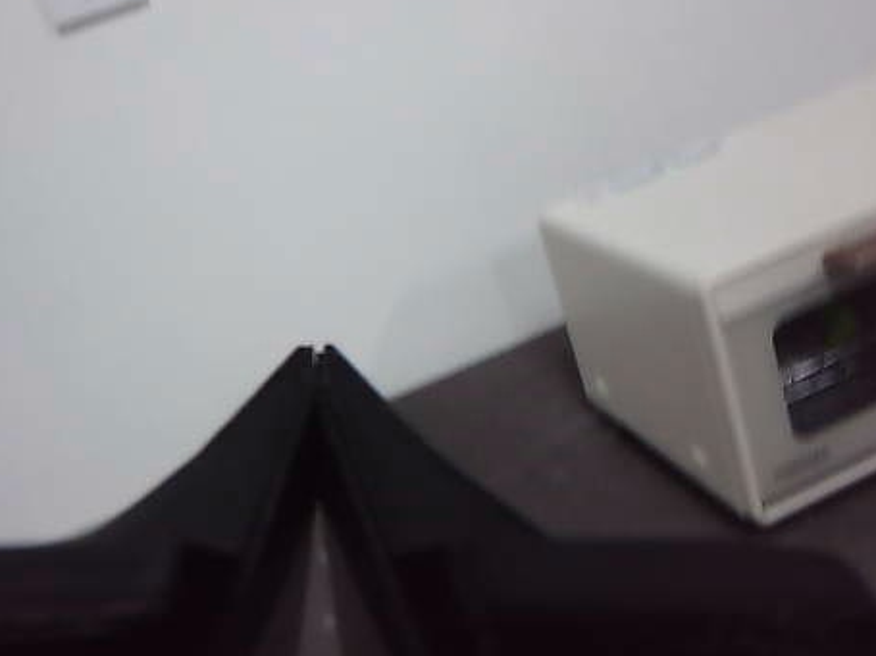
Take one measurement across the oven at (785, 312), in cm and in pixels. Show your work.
True span ≈ 24.9 cm
Endpoints: (717, 150), (856, 481)
Apparent span = √((856 - 717)² + (481 - 150)²) = 359 px
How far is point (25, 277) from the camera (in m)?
0.813
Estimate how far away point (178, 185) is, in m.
0.827
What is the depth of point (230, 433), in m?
0.101
